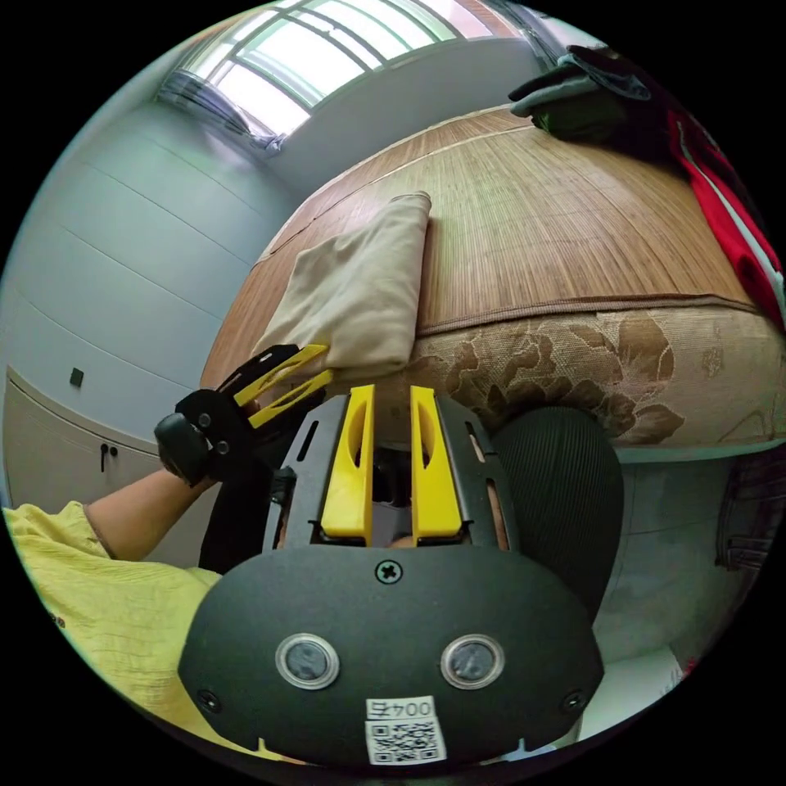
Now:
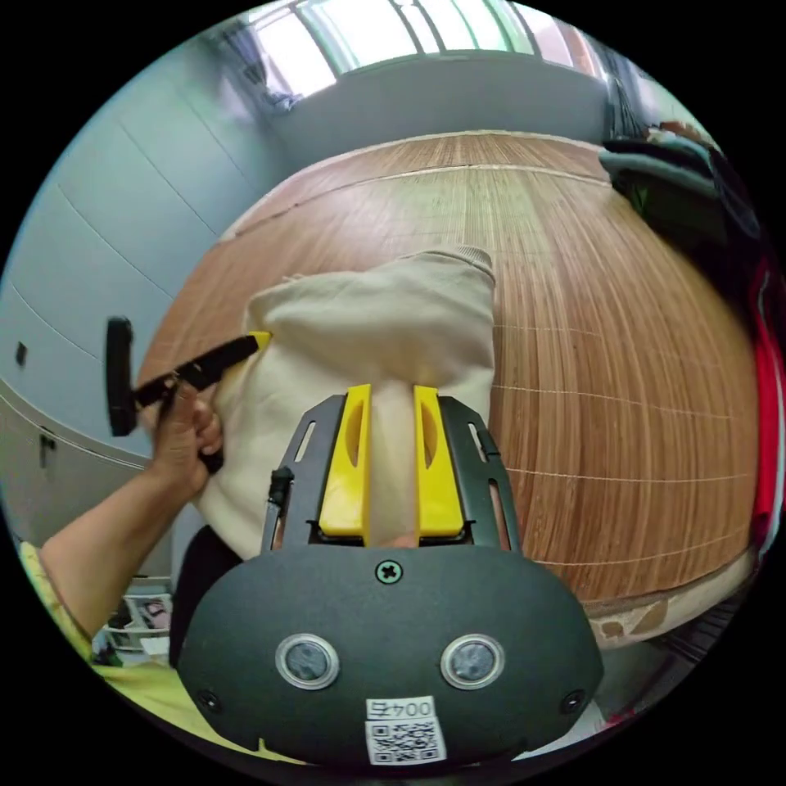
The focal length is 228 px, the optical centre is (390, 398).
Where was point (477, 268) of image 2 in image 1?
[413, 202]
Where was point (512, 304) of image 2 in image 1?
[446, 217]
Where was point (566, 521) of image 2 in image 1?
[488, 279]
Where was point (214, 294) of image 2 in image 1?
[266, 289]
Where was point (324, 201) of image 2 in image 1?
[334, 210]
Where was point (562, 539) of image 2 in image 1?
[488, 287]
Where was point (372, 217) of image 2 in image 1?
[367, 209]
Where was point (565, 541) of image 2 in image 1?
[491, 287]
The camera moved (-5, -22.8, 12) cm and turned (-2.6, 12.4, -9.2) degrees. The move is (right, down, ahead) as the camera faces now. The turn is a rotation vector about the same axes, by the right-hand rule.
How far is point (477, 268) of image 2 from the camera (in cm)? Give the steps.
Same point in image 1: (413, 202)
Lens distortion: too large to triangulate
Estimated depth ≈ 17.7 cm
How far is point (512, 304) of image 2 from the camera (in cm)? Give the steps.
Same point in image 1: (446, 217)
Lens distortion: too large to triangulate
Estimated depth ≈ 21.5 cm
